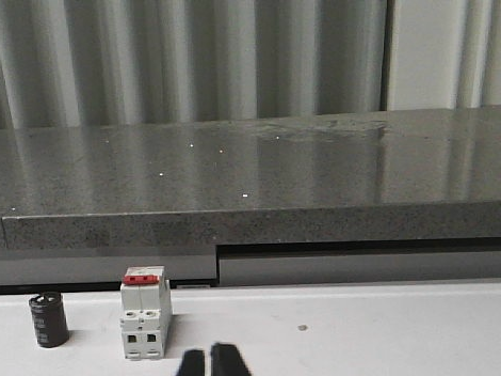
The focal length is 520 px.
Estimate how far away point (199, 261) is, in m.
0.585
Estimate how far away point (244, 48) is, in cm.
104.9
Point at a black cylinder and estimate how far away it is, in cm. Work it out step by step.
Position in the image: (46, 304)
Endpoints: (44, 293), (54, 346)
Size in pixels = sqrt((54 - 44)^2 + (346 - 293)^2) = 54 px
True size: about 5.1 cm
Depth = focal length * true size / size in pixels = 520 * 5.1 / 54 = 49.1 cm
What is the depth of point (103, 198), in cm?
60.8
